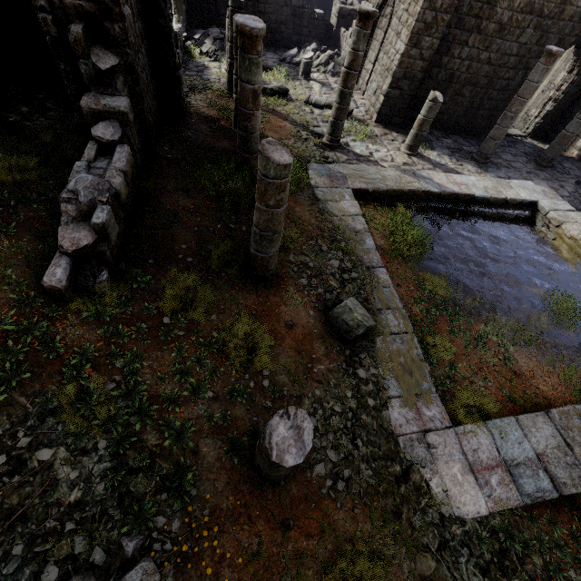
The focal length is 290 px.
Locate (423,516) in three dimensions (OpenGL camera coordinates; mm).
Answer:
(1956, -3332, -4273)

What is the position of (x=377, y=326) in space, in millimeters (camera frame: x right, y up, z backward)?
(1810, -749, -6066)

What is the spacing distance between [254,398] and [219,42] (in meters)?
19.2

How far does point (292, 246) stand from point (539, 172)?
13347 mm

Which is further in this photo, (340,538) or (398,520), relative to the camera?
(398,520)

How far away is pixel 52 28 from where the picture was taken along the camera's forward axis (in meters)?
5.05

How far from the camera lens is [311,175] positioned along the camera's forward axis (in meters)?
9.26

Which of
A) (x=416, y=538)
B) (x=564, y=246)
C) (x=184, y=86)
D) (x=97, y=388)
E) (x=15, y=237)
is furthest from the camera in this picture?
(x=184, y=86)

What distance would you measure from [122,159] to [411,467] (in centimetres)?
714

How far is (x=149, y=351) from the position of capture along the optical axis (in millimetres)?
4180

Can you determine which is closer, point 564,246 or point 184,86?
point 564,246

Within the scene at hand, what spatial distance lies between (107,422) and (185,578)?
188cm

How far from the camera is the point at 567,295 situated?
8.61 m

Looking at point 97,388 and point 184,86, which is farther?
point 184,86

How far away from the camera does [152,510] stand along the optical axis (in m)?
3.21

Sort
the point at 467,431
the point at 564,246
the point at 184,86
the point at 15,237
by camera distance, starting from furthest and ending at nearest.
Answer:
the point at 184,86 → the point at 564,246 → the point at 467,431 → the point at 15,237

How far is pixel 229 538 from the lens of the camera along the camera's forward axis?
134 inches

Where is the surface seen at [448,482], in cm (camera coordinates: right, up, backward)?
(252, -307, -464)

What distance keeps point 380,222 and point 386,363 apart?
15.2 feet

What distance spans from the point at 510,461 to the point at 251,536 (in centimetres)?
446

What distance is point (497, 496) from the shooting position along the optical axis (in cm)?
458

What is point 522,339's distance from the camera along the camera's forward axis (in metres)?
7.18

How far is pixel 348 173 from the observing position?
958 centimetres
